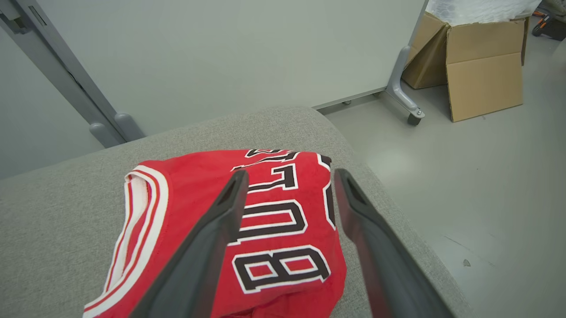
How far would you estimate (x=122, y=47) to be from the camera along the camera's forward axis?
44.6 cm

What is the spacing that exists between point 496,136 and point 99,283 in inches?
46.19

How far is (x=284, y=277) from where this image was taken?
139mm

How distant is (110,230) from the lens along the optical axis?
0.226 m

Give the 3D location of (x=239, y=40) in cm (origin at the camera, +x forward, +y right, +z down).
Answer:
(52.1, -10.6, -28.1)

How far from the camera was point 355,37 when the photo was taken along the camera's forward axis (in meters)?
0.641

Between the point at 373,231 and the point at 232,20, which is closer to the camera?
the point at 373,231

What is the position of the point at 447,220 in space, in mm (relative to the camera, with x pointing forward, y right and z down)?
(622, 478, 185)

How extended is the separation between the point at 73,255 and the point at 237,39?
0.500 meters

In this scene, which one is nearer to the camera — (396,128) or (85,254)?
(85,254)

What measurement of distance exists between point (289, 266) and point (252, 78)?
0.560 m

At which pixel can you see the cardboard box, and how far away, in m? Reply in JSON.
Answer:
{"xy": [482, 66], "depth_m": 0.836}

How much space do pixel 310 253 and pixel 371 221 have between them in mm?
82

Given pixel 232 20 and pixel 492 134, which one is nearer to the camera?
pixel 232 20

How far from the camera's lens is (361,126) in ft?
2.826

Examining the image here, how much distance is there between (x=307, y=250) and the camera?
14.5 centimetres

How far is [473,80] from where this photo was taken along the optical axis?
2.763 ft

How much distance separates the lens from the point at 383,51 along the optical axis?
72.8 cm
